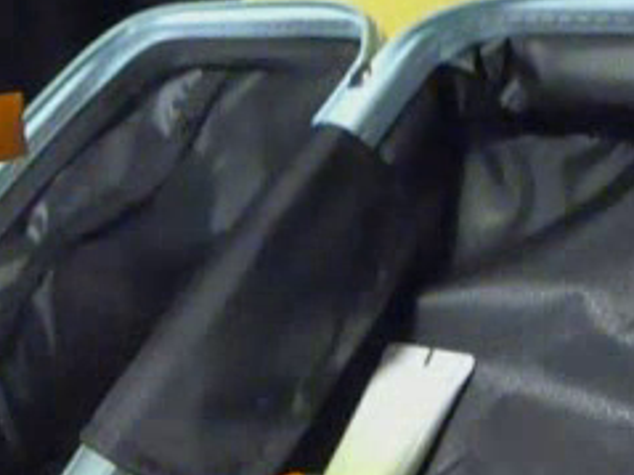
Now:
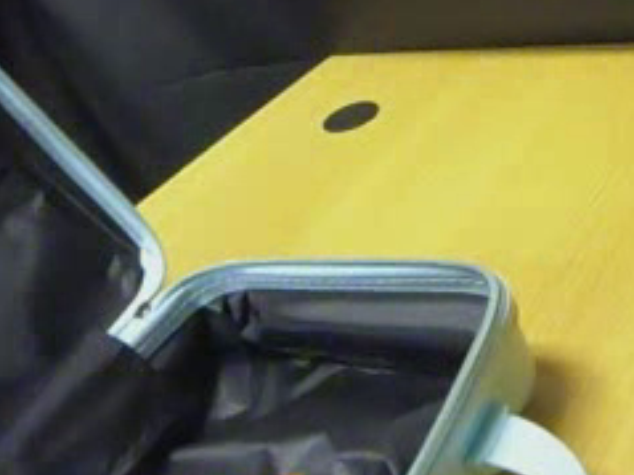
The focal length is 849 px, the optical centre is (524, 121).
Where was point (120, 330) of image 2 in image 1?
[333, 111]
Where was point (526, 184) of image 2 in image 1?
out of view
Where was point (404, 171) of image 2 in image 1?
out of view
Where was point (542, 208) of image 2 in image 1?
out of view
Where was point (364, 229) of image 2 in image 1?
out of view
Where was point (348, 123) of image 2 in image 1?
out of view
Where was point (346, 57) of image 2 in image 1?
out of view
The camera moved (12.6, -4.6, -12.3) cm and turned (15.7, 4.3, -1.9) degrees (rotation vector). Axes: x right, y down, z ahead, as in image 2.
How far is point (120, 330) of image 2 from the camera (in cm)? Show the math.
Match in image 1: (333, 111)
Lens distortion: too large to triangulate
Estimated depth ≈ 42.6 cm
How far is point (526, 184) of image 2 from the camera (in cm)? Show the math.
Match in image 1: out of view, so can't triangulate
Estimated depth ≈ 60.8 cm
